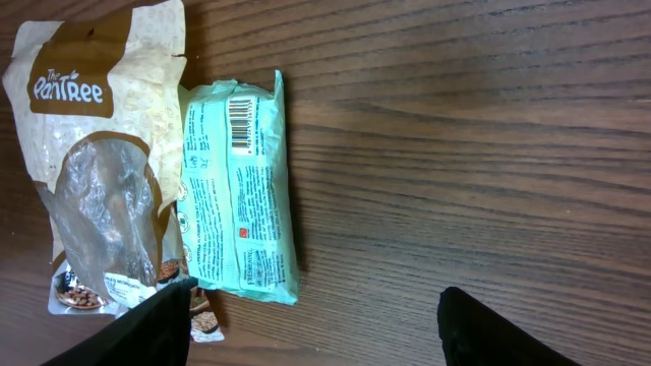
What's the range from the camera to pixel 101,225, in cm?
20.7 cm.

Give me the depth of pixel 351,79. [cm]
16.2 cm.

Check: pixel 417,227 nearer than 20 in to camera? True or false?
True.

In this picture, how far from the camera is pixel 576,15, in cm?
12.6 cm.

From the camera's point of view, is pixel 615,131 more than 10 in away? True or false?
False.

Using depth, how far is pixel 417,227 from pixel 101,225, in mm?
193 mm.

